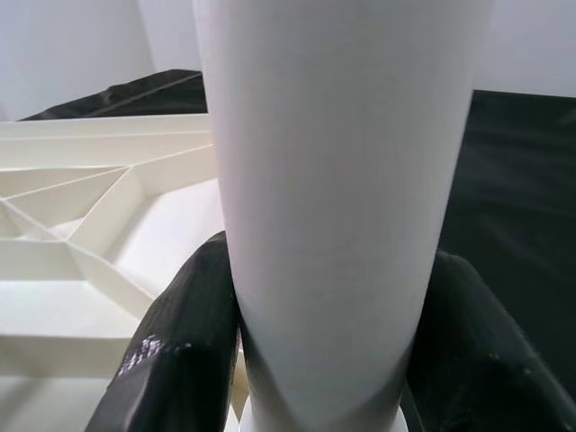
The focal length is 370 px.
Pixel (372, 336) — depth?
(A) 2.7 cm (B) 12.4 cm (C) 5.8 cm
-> C
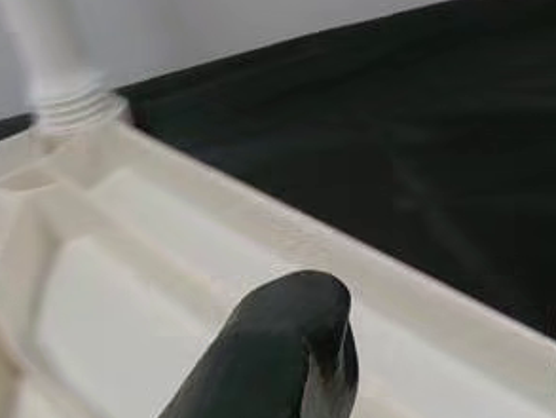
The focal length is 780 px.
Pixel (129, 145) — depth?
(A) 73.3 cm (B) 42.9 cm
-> B
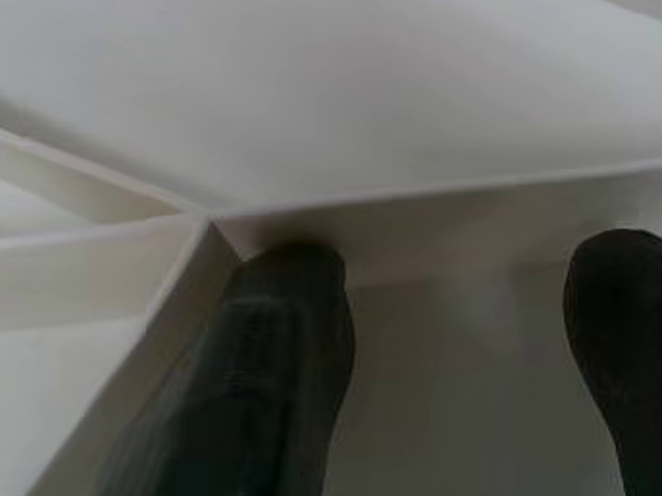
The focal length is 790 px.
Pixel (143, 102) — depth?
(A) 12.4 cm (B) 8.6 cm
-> A
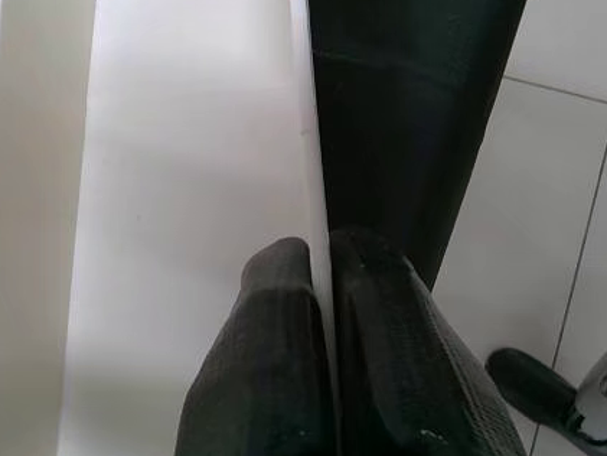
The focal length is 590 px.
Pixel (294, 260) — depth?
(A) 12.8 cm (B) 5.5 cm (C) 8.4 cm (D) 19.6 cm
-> C
